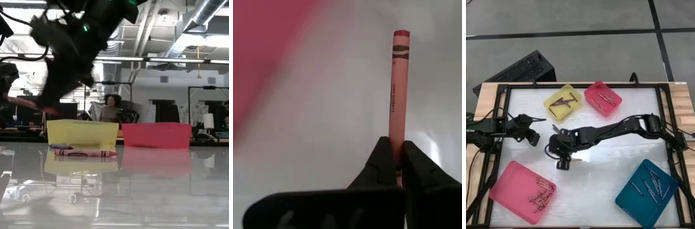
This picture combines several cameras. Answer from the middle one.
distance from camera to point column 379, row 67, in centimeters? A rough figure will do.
~24 centimeters
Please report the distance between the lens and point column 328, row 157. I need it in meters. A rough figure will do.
~0.23 meters
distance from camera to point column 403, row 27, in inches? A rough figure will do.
~10 inches
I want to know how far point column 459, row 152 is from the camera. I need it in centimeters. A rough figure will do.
~21 centimeters
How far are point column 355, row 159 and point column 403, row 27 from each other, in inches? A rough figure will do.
~7 inches
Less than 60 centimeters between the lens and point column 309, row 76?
yes
